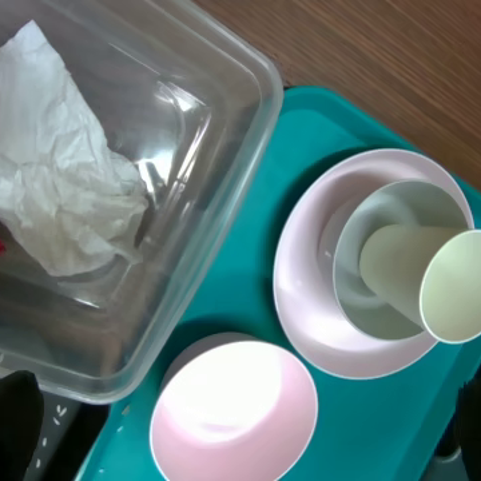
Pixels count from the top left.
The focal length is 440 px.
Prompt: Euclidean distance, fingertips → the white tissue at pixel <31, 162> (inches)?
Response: It's 8.1 in.

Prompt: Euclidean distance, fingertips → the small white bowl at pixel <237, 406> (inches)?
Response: It's 10.3 in.

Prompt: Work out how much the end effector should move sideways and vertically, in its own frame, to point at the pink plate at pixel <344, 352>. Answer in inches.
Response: You'd move 3.0 in right and 6.7 in down.

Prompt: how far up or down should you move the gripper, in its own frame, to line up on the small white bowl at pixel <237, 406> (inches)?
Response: Shift 7.6 in down.

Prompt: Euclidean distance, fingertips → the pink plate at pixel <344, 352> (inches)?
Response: It's 11.2 in.

